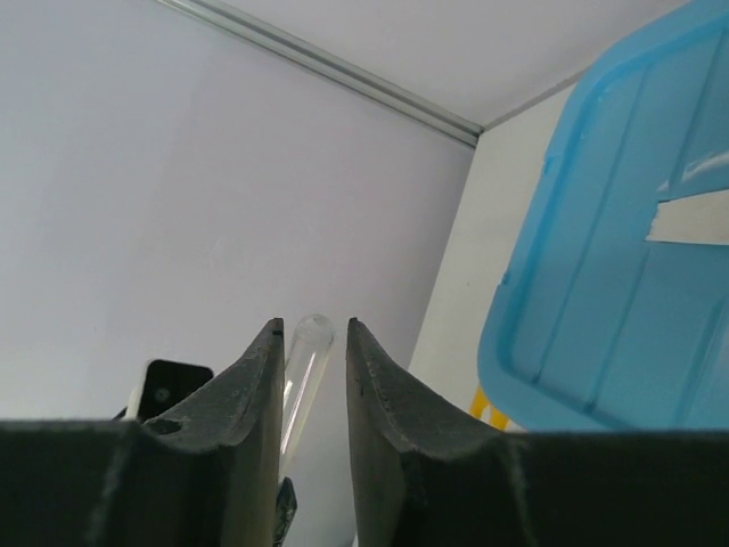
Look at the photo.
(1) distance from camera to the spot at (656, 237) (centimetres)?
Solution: 23.2cm
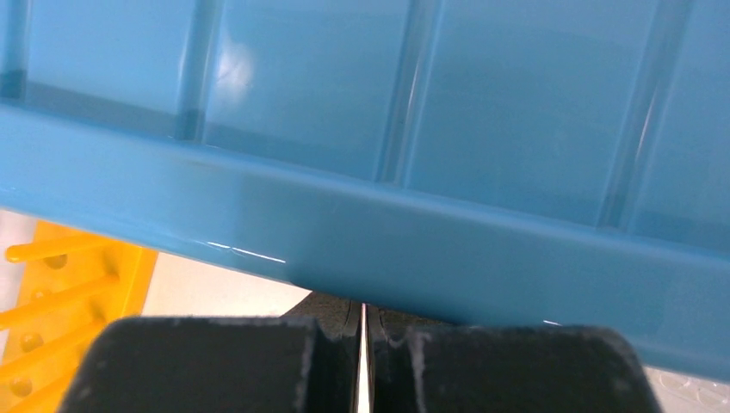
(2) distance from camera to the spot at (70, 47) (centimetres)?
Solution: 9.5cm
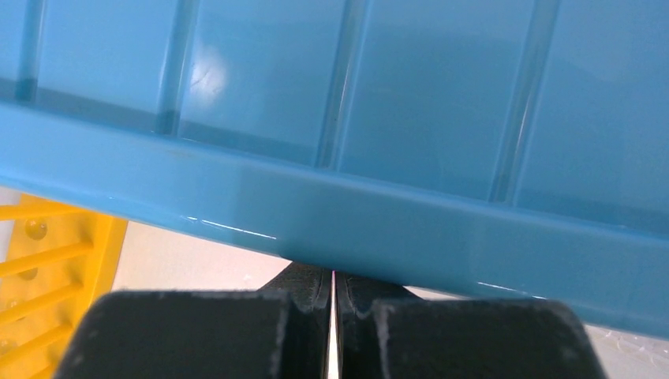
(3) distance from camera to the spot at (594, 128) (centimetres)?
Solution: 7.8cm
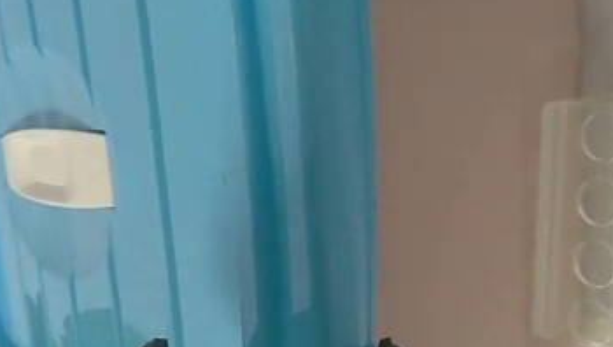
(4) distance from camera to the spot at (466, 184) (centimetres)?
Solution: 21.5cm
